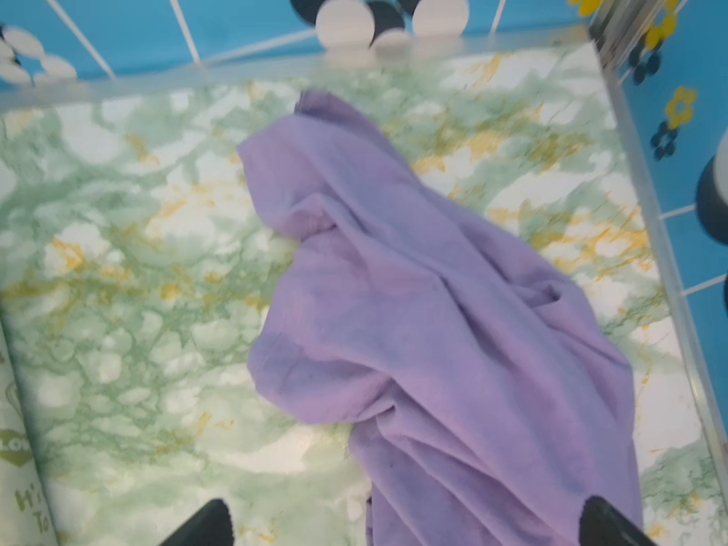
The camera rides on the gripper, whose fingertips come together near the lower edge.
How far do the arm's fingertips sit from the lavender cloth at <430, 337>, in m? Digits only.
0.128
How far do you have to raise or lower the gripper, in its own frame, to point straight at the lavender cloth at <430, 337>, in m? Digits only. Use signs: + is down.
0.023
